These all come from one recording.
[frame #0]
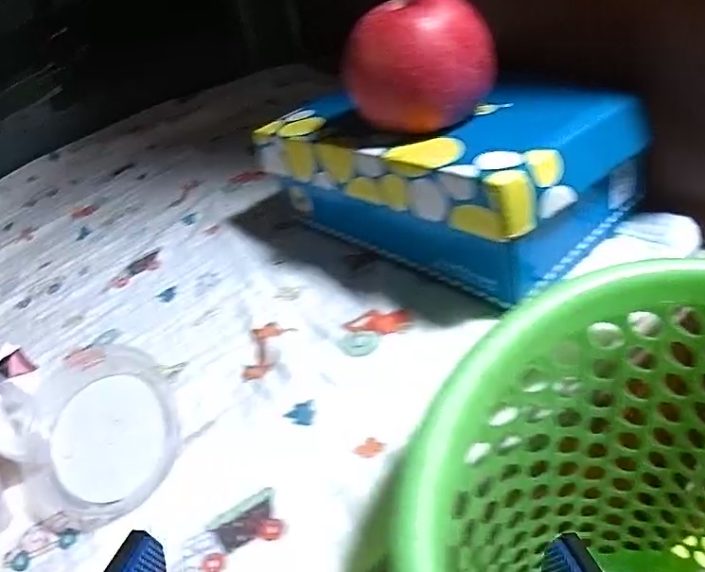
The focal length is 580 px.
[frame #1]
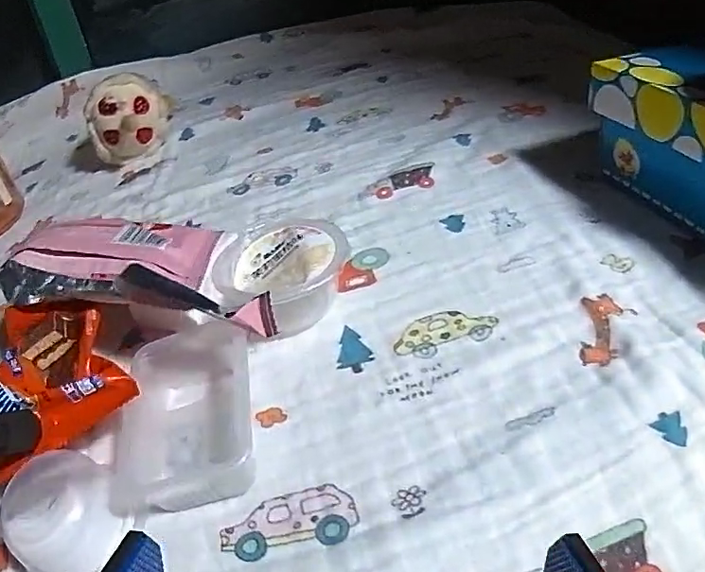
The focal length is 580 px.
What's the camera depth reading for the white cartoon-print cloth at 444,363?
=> Roughly 261mm.
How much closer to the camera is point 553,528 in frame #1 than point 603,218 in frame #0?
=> 158mm.
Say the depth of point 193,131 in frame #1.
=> Roughly 539mm.
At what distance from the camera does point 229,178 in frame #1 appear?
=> Roughly 449mm.
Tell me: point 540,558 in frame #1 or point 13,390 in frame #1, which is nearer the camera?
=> Point 540,558 in frame #1.
